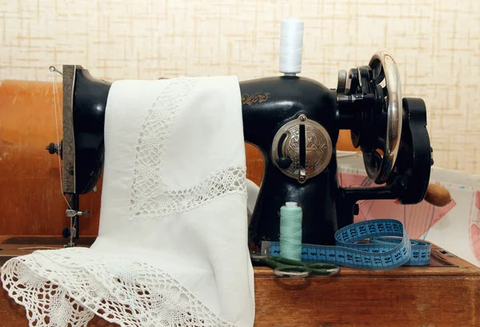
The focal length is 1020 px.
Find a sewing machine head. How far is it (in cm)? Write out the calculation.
Position in the image: (285, 145)
Edge pixels: (51, 145), (429, 145)
Apparent size = 429 - 51 = 378 px
Real size ~ 41.3 cm
Distance = focal length * real size / apparent size = 1020 * 41.3 / 378 = 111.4 cm
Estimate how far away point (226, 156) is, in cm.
107.7
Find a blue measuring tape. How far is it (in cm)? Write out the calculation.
Position in the image: (363, 253)
Edge pixels: (261, 249), (430, 246)
Apparent size = sqrt((430 - 261)**2 + (249 - 246)**2) = 169 px
Real size ~ 18.4 cm
Distance = focal length * real size / apparent size = 1020 * 18.4 / 169 = 111.1 cm
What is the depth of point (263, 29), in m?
1.366
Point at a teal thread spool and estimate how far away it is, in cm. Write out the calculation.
Position in the image: (290, 231)
Edge pixels: (290, 202), (292, 259)
Apparent size = sqrt((292 - 290)**2 + (259 - 202)**2) = 57 px
Real size ~ 6.1 cm
Distance = focal length * real size / apparent size = 1020 * 6.1 / 57 = 109.2 cm
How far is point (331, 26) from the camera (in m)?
1.373
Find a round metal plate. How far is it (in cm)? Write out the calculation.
Position in the image: (312, 149)
Edge pixels: (282, 126), (324, 169)
Apparent size = sqrt((324 - 282)**2 + (169 - 126)**2) = 60 px
Real size ~ 6.5 cm
Distance = focal length * real size / apparent size = 1020 * 6.5 / 60 = 110.5 cm
